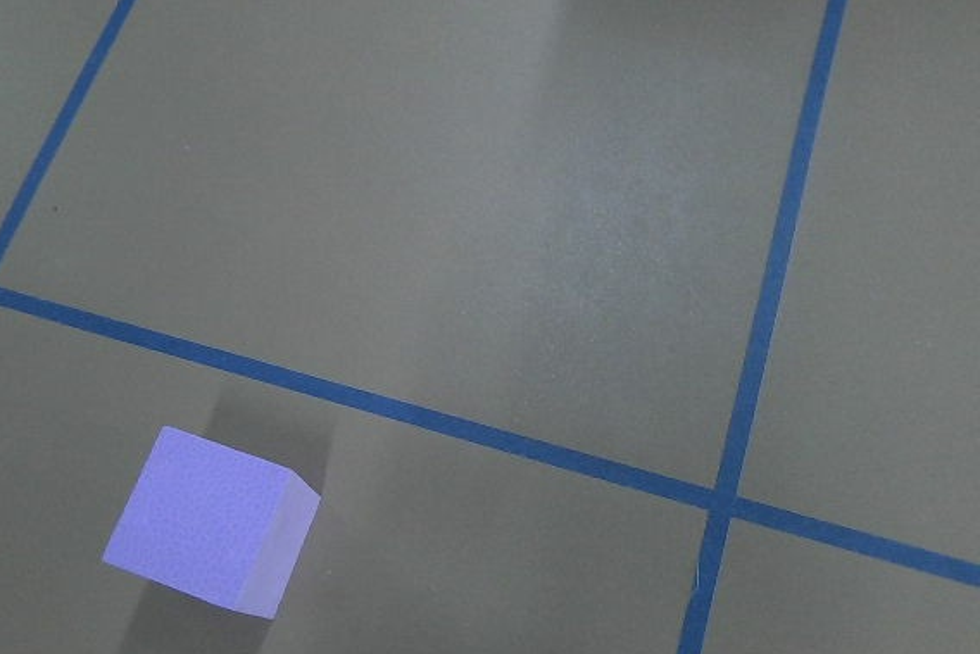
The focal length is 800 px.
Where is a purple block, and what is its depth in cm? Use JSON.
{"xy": [214, 521], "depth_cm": 32.6}
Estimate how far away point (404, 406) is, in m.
0.40
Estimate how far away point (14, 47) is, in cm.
48.1
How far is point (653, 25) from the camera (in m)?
0.45
